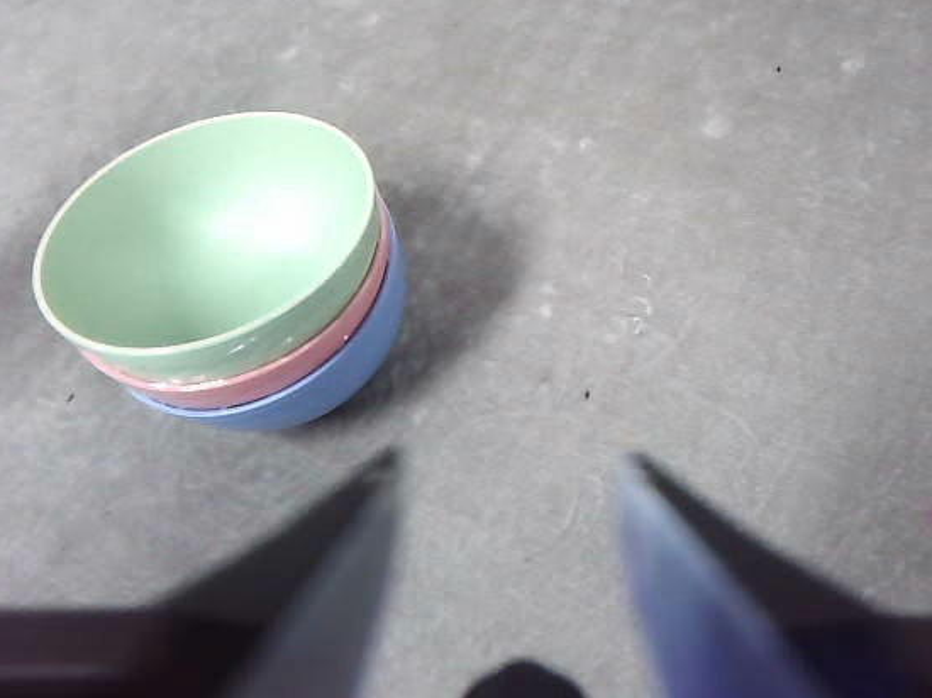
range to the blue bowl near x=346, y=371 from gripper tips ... 22 centimetres.
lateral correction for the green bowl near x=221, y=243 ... 16 centimetres left.
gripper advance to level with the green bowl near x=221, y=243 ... 29 centimetres.
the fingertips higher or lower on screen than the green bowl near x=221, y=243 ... Lower.
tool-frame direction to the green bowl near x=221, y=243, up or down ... Down.
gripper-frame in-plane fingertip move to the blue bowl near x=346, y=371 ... 7 centimetres left / 7 centimetres down.
